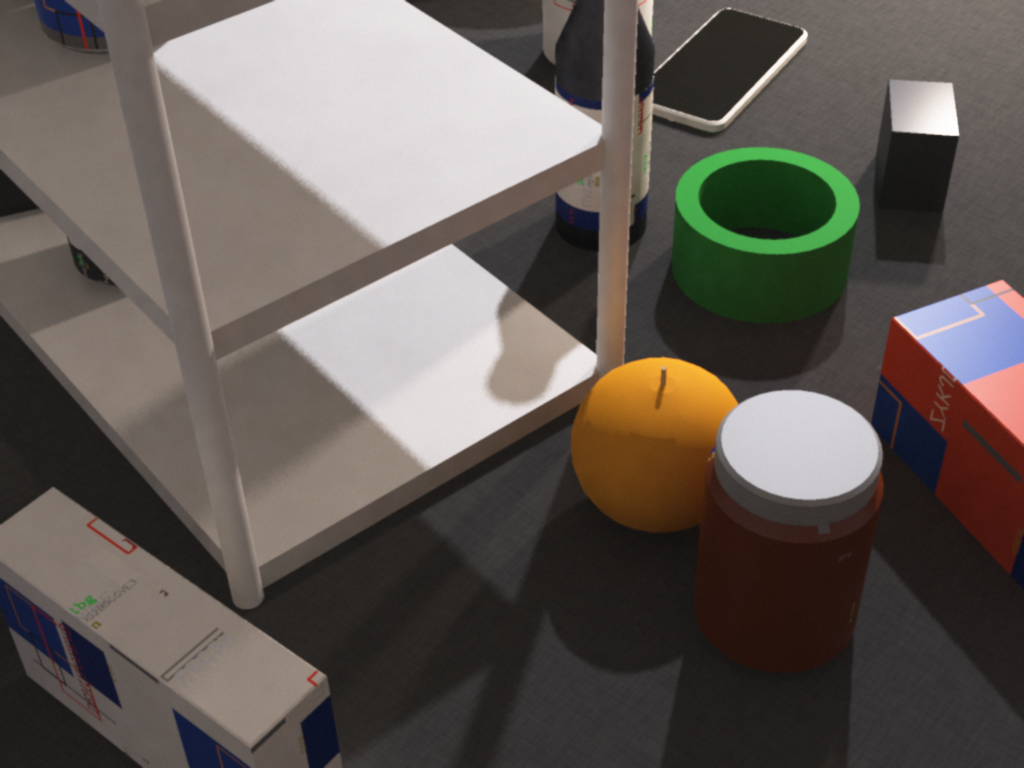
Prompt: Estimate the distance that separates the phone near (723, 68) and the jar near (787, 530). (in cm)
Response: 50.0 cm

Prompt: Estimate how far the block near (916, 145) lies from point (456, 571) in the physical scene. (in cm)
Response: It's about 38.5 cm.

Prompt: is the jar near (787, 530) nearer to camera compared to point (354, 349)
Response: yes

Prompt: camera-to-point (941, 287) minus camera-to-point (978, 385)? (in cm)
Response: 16.7 cm farther.

